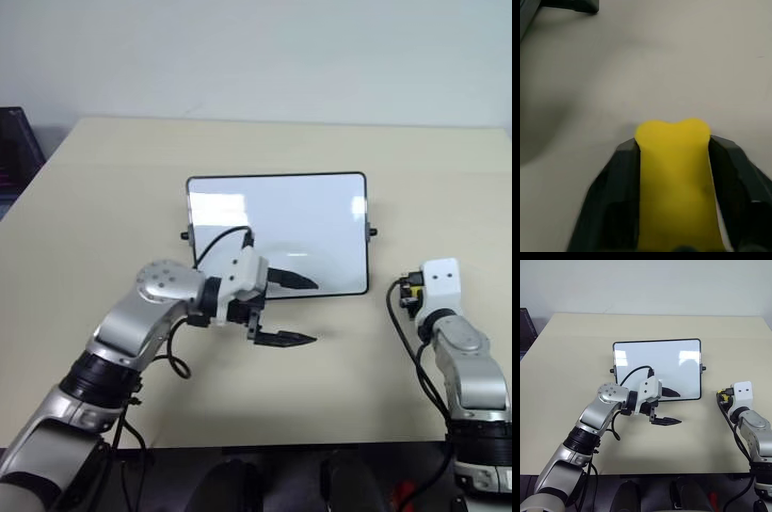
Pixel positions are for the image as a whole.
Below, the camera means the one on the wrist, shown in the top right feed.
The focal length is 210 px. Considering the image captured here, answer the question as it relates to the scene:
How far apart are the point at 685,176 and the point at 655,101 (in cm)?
5.4

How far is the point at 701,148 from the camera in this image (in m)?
0.088

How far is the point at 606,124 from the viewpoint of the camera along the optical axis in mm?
115

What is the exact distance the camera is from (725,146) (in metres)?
0.077

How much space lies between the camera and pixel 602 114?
0.117 meters

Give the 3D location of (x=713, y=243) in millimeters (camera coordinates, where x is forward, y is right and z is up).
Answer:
(73, 24, -42)

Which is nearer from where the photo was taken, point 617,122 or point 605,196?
point 605,196

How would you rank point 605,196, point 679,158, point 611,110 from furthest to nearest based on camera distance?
point 611,110 > point 679,158 > point 605,196

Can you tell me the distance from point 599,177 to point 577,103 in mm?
62

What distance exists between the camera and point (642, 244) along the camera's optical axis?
74mm

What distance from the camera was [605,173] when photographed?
0.069 m

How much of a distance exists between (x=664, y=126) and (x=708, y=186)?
0.031 metres

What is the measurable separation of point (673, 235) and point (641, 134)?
42 mm

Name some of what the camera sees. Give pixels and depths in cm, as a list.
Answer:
- yellow eraser (674,179): 8.3 cm

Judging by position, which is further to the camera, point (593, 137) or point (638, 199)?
point (593, 137)

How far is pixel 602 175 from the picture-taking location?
6.9 cm

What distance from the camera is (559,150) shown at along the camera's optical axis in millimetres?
106

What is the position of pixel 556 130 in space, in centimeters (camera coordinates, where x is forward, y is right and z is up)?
(11.0, -4.7, -0.3)
